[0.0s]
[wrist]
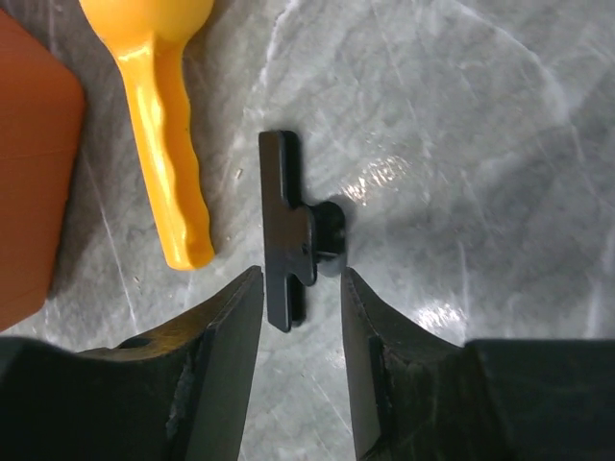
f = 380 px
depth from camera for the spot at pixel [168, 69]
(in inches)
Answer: About 6.9 inches.
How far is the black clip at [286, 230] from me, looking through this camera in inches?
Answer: I'd estimate 6.9 inches.
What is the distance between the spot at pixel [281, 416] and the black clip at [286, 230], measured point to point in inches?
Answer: About 4.7 inches apart.
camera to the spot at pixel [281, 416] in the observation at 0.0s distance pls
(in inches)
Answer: Depth: 8.7 inches.
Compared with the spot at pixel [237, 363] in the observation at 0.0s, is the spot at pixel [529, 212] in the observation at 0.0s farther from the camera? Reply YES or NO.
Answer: YES
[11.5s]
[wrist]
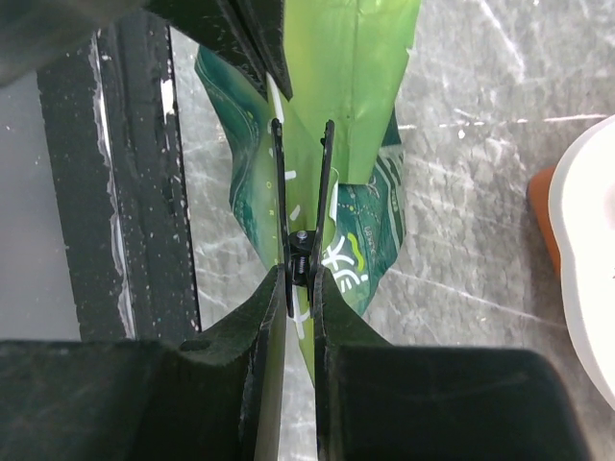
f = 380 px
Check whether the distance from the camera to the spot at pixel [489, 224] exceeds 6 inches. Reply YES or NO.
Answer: YES
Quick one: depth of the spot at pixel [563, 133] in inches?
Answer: Roughly 13.5 inches.
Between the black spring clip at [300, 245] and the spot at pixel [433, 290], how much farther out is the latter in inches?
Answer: 8.5 inches farther.
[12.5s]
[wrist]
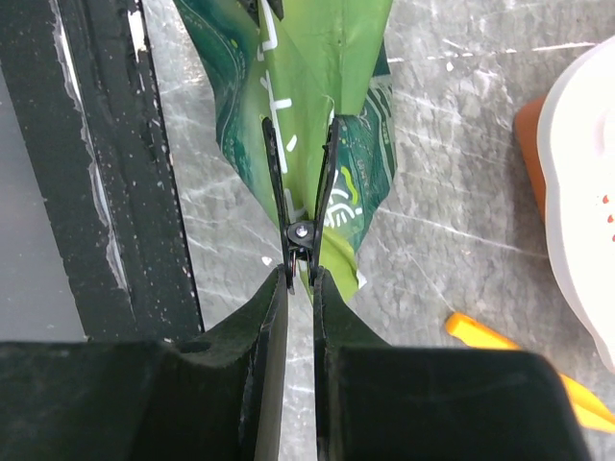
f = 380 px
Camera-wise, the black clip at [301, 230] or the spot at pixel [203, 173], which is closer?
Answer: Closer: the black clip at [301, 230]
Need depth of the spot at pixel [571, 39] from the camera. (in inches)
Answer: 13.1 inches from the camera.
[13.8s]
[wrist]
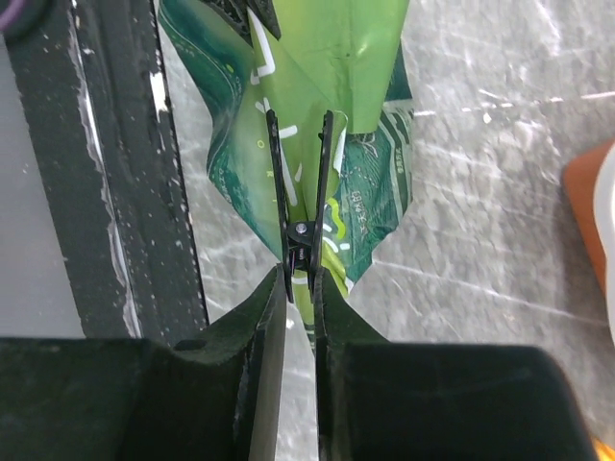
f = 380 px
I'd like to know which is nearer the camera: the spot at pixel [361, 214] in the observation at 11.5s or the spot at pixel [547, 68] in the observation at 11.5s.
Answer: The closer one is the spot at pixel [361, 214] in the observation at 11.5s.
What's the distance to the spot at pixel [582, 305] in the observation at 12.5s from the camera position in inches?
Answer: It's roughly 11.2 inches from the lens.
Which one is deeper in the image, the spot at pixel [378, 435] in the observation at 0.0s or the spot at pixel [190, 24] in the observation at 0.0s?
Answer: The spot at pixel [190, 24] in the observation at 0.0s, it's more distant.
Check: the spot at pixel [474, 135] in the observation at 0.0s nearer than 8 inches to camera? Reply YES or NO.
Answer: YES
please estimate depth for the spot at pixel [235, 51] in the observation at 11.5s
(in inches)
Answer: It's roughly 5.2 inches from the lens.
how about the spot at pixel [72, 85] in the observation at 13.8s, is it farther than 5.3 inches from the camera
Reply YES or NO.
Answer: YES
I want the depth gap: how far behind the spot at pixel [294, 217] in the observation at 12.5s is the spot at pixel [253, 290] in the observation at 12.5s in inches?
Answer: About 8.5 inches further away.
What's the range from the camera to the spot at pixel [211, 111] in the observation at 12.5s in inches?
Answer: That's 12.9 inches.
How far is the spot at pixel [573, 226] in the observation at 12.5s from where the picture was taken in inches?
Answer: Depth: 10.4 inches.
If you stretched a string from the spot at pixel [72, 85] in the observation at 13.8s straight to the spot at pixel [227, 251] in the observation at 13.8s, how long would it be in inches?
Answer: I'd say 7.2 inches.
